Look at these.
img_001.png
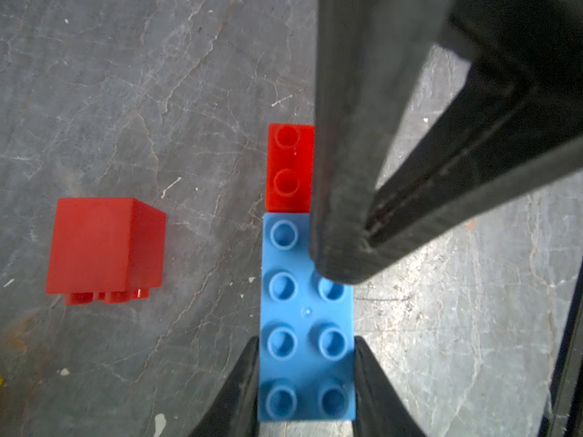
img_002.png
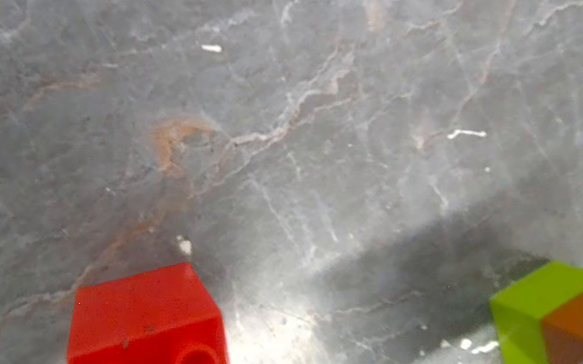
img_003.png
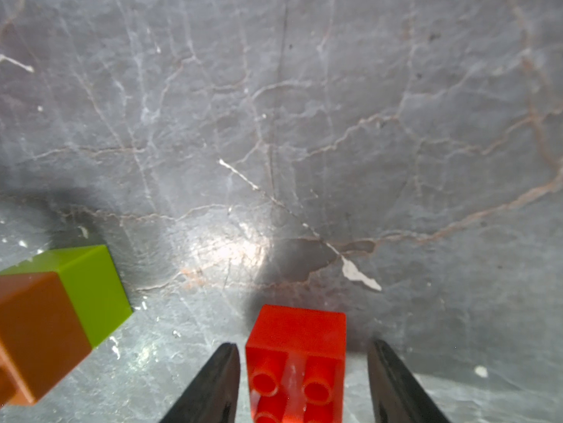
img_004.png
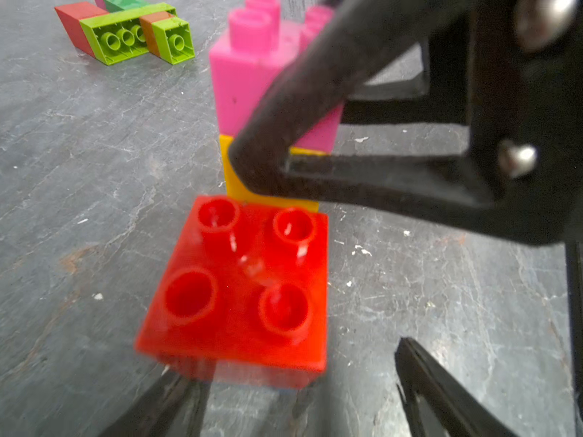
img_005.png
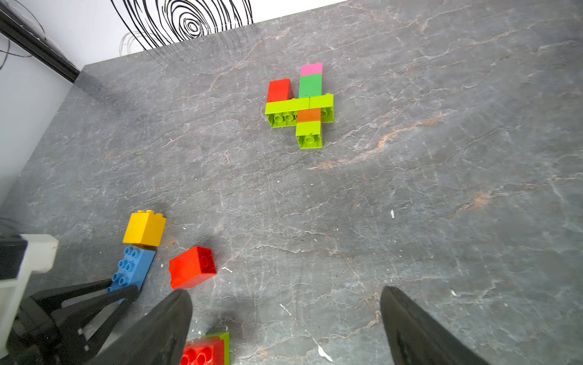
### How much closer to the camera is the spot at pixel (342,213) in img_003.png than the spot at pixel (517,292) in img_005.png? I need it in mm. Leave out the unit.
97

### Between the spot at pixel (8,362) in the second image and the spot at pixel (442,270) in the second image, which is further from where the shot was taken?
spot at pixel (442,270) in the second image

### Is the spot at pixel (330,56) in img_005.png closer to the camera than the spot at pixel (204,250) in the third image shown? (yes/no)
No

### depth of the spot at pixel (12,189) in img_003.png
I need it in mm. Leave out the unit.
113

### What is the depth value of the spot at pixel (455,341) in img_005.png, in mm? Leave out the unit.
63

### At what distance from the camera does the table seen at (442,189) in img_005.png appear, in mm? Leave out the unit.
224

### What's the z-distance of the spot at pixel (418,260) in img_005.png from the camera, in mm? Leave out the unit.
206

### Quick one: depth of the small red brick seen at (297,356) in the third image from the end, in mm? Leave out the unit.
82

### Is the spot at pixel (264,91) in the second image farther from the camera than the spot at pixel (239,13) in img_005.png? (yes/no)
No

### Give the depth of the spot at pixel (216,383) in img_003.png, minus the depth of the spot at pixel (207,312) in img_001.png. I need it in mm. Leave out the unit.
-60

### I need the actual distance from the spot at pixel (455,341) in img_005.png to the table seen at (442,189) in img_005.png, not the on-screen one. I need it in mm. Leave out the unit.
204

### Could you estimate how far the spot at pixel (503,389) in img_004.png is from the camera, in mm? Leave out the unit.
125

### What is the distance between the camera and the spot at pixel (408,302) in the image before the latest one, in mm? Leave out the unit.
148

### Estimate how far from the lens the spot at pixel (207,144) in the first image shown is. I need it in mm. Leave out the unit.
153

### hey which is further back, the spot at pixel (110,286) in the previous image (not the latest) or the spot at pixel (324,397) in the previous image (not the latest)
spot at pixel (110,286) in the previous image (not the latest)

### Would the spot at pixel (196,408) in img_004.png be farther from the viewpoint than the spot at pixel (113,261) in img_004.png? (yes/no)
No

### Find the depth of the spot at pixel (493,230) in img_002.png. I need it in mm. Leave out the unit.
169

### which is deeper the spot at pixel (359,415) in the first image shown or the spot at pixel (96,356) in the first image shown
spot at pixel (96,356) in the first image shown

